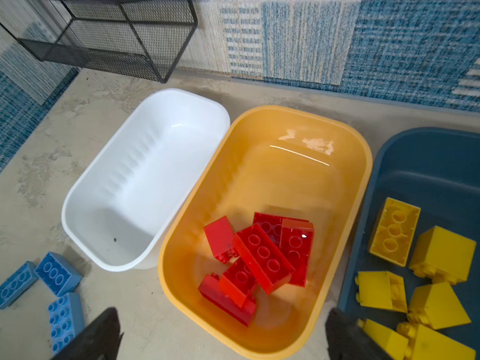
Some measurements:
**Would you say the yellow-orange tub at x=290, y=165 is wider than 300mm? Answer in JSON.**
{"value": false}

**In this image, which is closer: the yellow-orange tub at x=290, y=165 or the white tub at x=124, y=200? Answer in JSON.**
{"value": "yellow-orange tub"}

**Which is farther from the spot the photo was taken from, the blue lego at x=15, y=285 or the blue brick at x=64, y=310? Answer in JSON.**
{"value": "blue lego"}

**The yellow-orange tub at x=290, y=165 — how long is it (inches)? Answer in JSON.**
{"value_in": 9.6}

